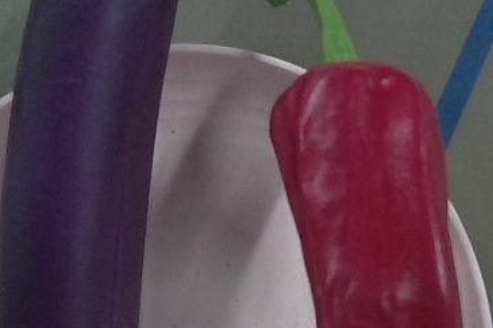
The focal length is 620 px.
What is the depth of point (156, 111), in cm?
18.5
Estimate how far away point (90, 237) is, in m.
0.166
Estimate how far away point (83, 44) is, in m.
0.168
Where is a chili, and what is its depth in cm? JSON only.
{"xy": [373, 256], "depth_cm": 11.4}
